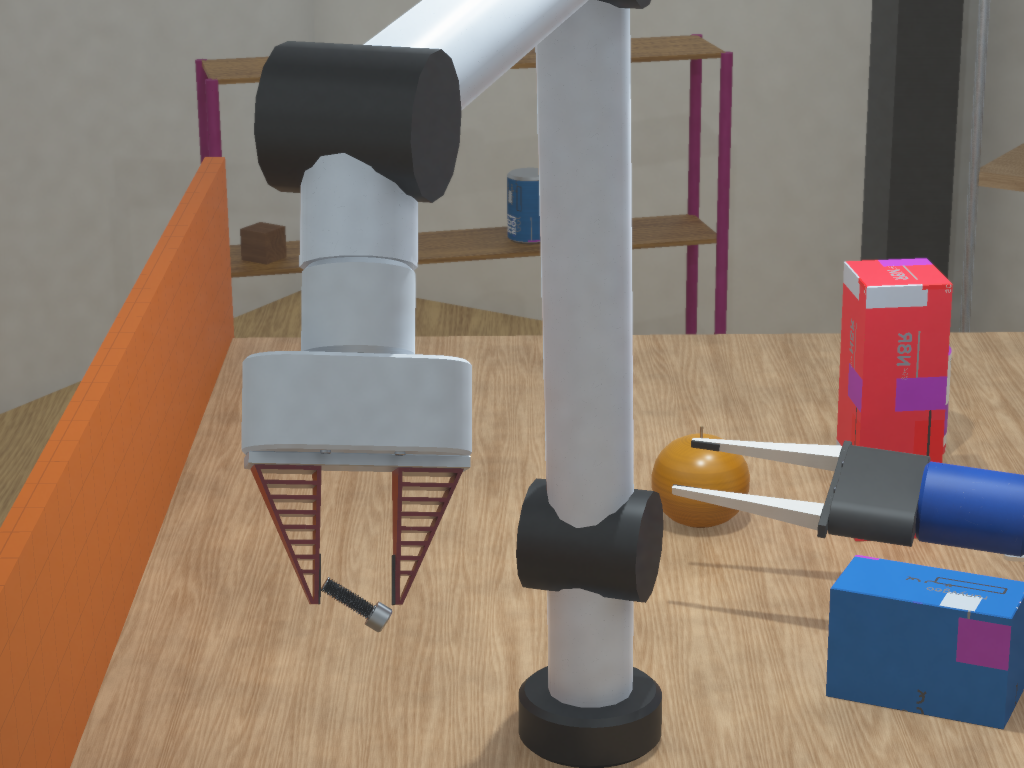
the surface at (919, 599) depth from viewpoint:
4.9 ft
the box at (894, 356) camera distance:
5.7 ft
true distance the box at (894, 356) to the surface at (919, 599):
1.0 ft
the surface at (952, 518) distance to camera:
5.2 ft
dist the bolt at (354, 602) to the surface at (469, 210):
14.1 ft
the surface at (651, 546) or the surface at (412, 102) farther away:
the surface at (651, 546)
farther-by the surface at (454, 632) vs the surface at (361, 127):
2.0 ft
